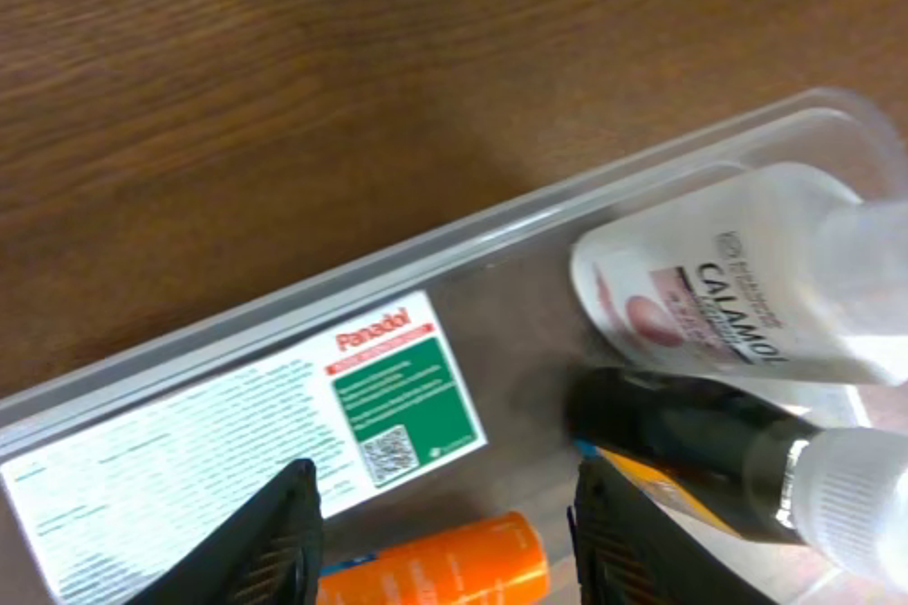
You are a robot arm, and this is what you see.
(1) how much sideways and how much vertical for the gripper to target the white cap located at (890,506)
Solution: right: 3.3 inches, down: 0.6 inches
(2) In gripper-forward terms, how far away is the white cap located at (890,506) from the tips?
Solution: roughly 0.4 inches
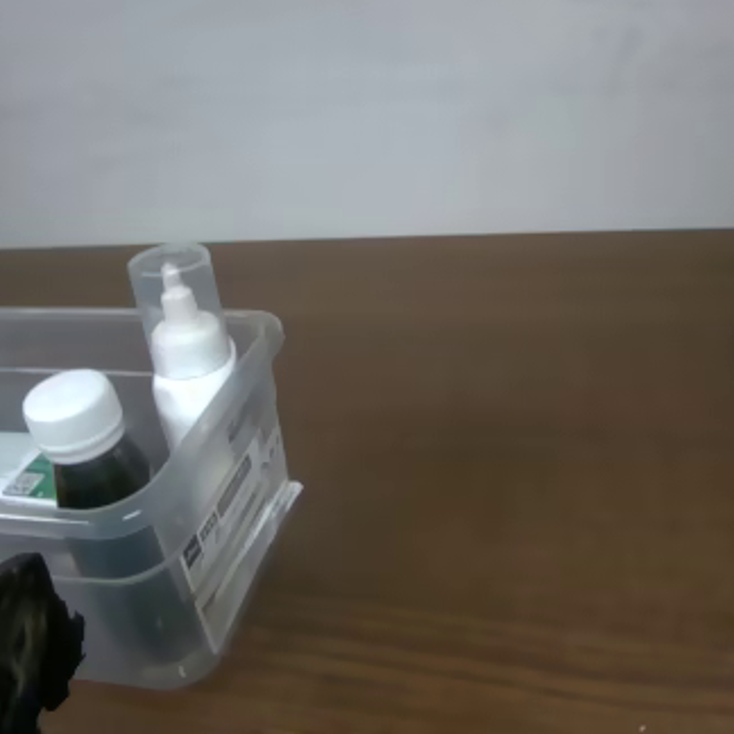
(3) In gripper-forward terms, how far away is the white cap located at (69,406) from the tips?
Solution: roughly 5.6 inches
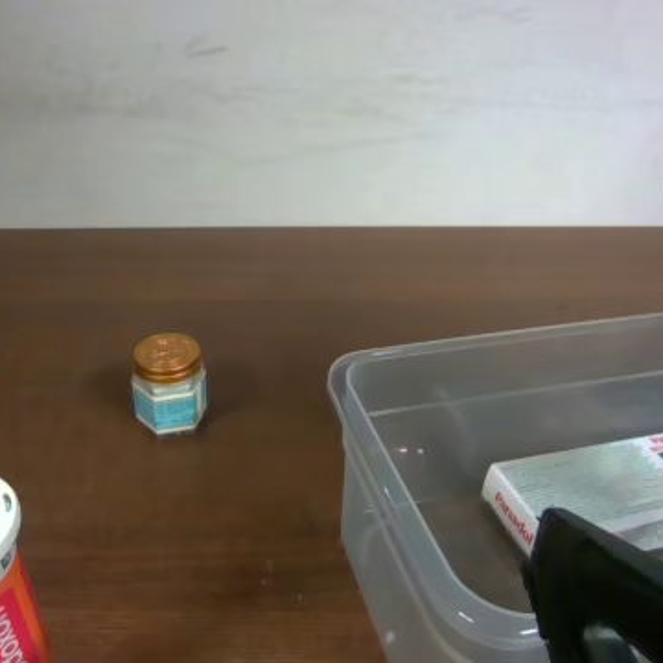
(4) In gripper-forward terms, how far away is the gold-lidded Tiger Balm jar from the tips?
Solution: roughly 8.8 inches
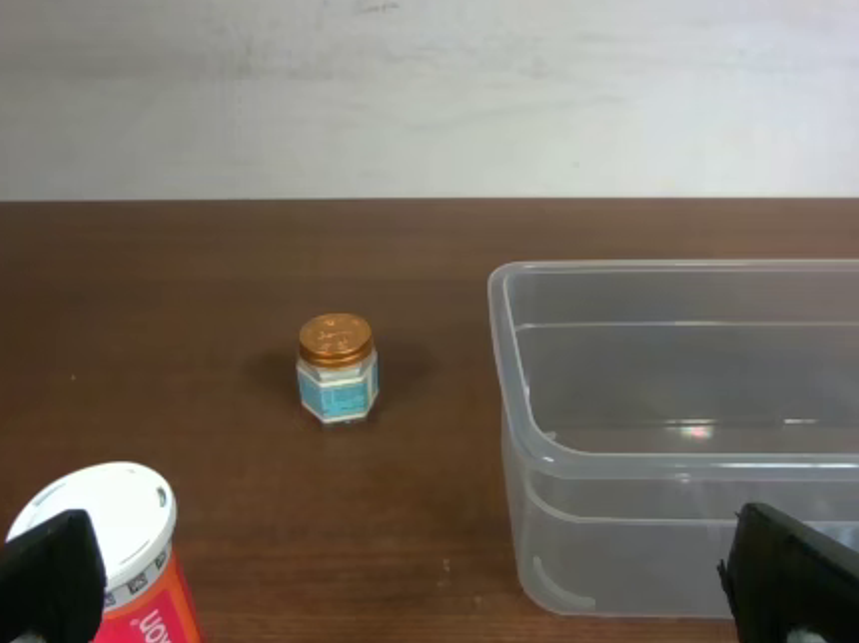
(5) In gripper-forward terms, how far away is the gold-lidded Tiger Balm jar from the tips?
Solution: roughly 8.7 inches
